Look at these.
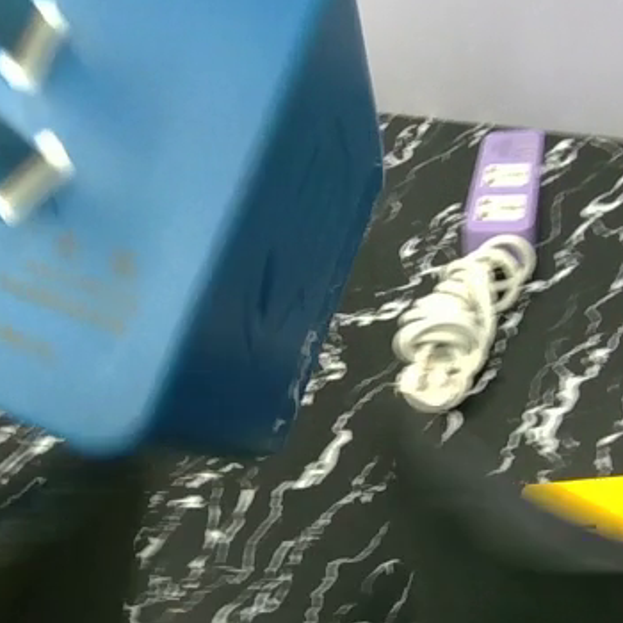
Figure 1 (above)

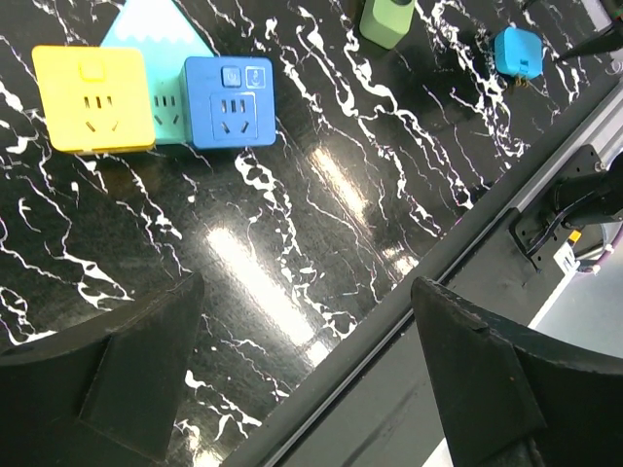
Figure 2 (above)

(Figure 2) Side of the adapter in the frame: left.
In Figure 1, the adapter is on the left.
